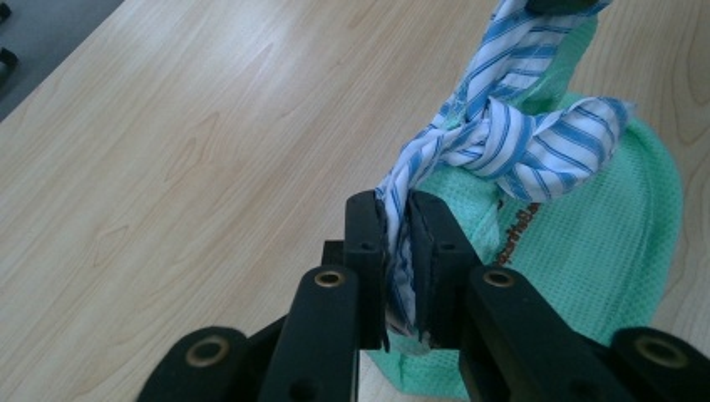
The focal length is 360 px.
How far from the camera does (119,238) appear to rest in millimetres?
236

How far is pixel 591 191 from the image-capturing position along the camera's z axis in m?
0.187

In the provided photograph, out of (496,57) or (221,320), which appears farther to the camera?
(221,320)

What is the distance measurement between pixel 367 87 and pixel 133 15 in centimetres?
24.9

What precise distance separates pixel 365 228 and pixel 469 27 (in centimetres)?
22.6

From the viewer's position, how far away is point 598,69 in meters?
0.220

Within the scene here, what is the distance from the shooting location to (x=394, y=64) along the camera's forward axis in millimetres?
252

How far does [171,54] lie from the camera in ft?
0.992

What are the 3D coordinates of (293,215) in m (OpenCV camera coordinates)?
(-0.037, 0.008, 0.219)

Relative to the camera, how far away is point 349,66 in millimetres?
260

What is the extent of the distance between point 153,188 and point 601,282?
27.1 cm

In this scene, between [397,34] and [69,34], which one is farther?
[69,34]

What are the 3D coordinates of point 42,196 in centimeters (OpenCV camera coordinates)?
(-22.9, -0.3, 26.4)

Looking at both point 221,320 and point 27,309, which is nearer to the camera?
point 221,320

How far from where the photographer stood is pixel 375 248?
77 mm

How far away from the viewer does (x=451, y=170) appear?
10.0 centimetres

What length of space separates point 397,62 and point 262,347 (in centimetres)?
23.0

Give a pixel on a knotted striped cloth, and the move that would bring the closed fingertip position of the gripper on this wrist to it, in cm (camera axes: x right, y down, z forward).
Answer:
(503, 143), offset (2.9, -2.2, -2.0)
